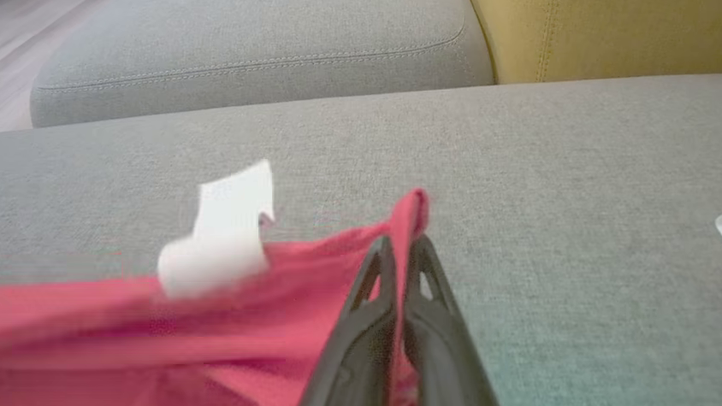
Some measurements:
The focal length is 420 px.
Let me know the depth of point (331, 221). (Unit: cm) 19.5 centimeters
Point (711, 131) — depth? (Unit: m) 0.220 meters
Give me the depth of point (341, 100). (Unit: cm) 32.5 centimeters
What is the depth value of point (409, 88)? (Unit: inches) 17.9 inches
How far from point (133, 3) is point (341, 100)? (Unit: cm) 43.0 centimeters
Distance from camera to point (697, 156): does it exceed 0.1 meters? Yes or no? yes
